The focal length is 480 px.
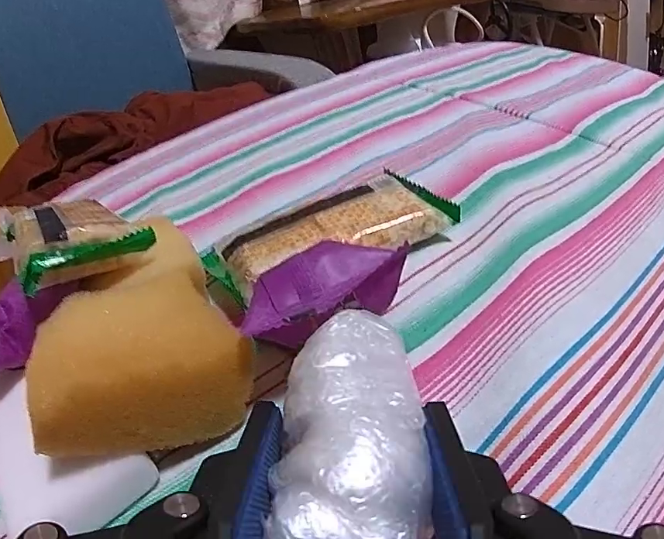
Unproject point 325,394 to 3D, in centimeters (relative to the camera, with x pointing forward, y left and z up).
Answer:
(10.8, 0.2, -2.9)

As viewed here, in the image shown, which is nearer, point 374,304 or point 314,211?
point 374,304

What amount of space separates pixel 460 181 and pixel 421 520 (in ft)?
0.694

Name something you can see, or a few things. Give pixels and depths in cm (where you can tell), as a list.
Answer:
- white block (64,476): 12.7 cm
- big sponge (134,375): 13.1 cm
- crinkly clear plastic wad (348,468)

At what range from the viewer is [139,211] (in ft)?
1.029

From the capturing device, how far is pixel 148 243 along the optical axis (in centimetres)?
18.4

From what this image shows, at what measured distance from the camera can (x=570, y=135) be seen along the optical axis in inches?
11.72

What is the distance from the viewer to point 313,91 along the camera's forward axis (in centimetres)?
45.1

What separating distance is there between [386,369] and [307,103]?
1.192ft

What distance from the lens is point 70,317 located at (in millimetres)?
150

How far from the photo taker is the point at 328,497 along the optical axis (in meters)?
0.089

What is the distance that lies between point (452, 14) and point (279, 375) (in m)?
1.099

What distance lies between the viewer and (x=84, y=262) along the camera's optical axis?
16.8cm

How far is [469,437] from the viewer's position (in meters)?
0.137

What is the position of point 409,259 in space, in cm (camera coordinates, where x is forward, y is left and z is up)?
(21.5, -3.5, 0.5)

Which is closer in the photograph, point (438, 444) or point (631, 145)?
point (438, 444)

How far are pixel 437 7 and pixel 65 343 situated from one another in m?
0.997

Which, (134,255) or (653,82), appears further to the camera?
(653,82)
